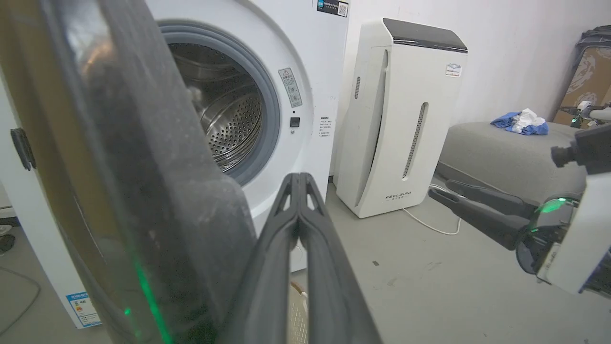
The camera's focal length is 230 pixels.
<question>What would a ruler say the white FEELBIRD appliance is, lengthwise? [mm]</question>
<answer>It's 740 mm long.</answer>
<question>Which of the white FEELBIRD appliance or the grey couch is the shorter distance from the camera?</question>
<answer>Pretty sure it's the white FEELBIRD appliance.</answer>
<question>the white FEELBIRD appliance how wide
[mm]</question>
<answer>About 413 mm across.</answer>
